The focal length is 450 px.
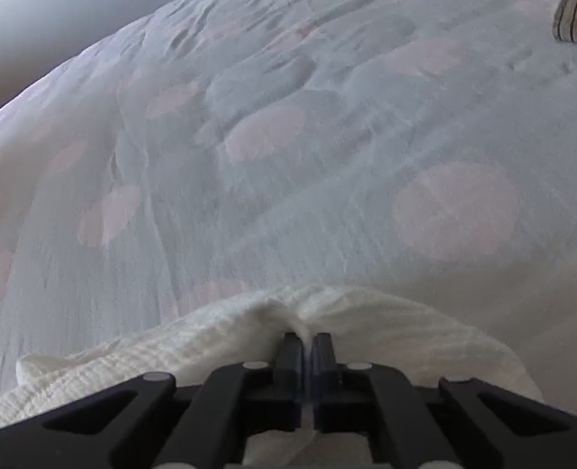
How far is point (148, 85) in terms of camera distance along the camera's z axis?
1.853 ft

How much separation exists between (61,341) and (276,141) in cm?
21.7

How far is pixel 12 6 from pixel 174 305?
1.941 meters

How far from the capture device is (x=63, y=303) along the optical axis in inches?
12.01

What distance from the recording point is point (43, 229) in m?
0.397

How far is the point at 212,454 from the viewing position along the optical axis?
62 millimetres

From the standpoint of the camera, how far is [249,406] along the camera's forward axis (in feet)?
0.293

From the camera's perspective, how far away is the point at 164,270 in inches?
11.46

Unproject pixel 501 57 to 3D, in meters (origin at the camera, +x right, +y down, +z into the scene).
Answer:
(0.171, -0.144, 0.319)

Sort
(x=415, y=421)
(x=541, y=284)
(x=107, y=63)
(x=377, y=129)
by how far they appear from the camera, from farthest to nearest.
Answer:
(x=107, y=63)
(x=377, y=129)
(x=541, y=284)
(x=415, y=421)

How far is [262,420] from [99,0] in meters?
1.959

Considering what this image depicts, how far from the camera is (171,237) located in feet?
1.030

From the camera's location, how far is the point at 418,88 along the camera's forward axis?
1.072ft

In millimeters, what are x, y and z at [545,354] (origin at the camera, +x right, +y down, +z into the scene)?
(106, 50, 162)

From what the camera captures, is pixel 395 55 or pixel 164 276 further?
pixel 395 55

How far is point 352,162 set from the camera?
0.294 metres

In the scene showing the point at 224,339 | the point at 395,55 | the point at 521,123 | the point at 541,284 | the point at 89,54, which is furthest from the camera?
the point at 89,54

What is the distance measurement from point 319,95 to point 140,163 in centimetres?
17.8

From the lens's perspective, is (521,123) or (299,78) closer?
(521,123)

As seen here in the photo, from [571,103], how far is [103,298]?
0.348 m

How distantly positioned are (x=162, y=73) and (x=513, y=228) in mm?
514

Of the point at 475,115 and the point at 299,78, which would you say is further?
the point at 299,78

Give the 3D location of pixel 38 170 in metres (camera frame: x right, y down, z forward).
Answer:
(-0.326, -0.083, 0.523)
